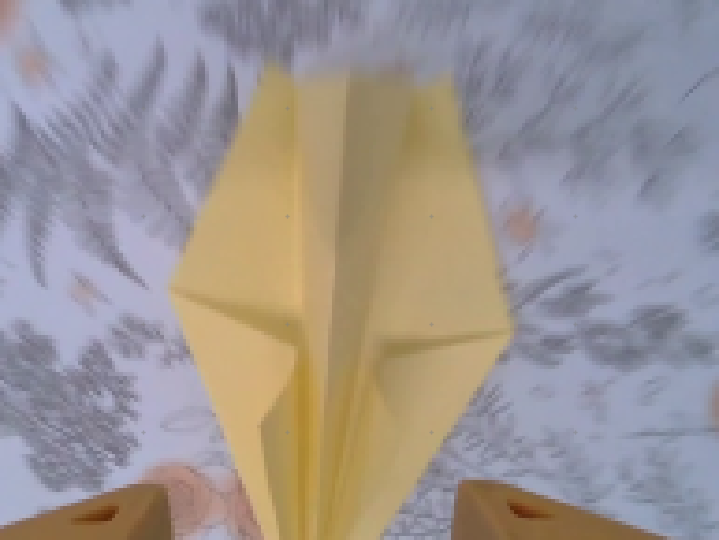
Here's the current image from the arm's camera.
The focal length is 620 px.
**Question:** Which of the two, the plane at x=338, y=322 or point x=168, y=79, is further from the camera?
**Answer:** point x=168, y=79

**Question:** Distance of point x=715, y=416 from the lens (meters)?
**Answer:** 0.232

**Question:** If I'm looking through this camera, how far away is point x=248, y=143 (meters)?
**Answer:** 0.234

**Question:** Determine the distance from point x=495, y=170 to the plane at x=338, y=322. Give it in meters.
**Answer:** 0.089

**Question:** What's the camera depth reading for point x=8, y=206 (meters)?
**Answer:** 0.247

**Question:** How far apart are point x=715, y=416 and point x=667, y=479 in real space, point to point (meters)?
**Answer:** 0.029

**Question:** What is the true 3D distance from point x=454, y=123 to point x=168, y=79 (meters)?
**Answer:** 0.118

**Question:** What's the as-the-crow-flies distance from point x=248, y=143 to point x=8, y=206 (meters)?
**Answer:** 0.107

